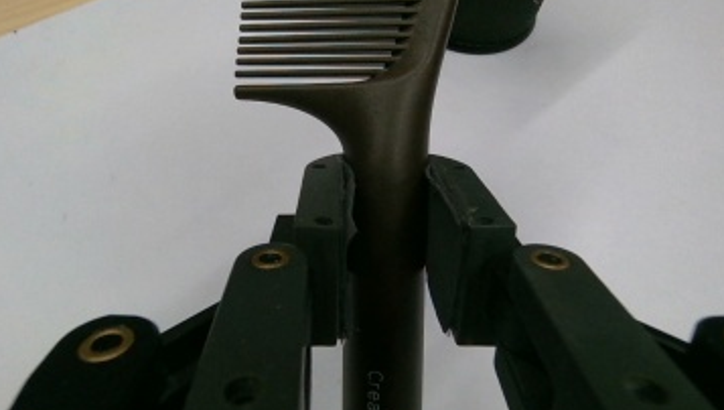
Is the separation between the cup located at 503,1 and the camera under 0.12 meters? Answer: No.
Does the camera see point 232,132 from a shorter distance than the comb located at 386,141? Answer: No.
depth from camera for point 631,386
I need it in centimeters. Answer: Its depth is about 5.0 centimeters.
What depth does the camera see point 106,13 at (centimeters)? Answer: 26.1 centimeters or so.
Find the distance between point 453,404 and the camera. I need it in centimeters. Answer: The camera is 16.0 centimeters from point 453,404.
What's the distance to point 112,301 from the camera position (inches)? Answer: 6.8 inches or so.
